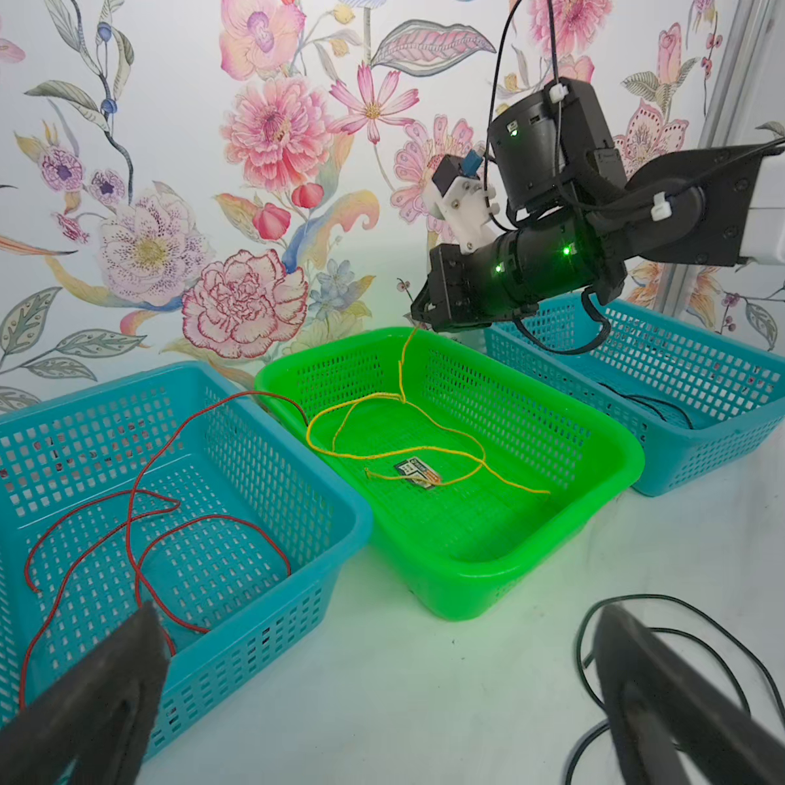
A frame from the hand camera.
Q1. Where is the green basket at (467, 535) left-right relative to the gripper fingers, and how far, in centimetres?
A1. Roughly 8.5 cm right for the green basket at (467, 535).

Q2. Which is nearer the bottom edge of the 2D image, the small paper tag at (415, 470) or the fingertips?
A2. The fingertips are nearer the bottom of the 2D image than the small paper tag at (415, 470).

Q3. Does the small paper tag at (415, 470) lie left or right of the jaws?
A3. Easy: right.

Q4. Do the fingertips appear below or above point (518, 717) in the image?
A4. In the image, the fingertips are above point (518, 717).

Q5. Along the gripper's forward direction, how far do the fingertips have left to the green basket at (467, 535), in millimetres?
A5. 258 mm in the pointing direction.

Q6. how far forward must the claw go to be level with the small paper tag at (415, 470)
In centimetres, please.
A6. 34.9 cm more.

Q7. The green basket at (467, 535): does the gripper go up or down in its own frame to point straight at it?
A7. In the end effector's frame, the vertical direction toward the green basket at (467, 535) is down.

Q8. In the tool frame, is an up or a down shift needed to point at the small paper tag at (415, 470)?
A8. In the tool frame, the vertical direction toward the small paper tag at (415, 470) is down.

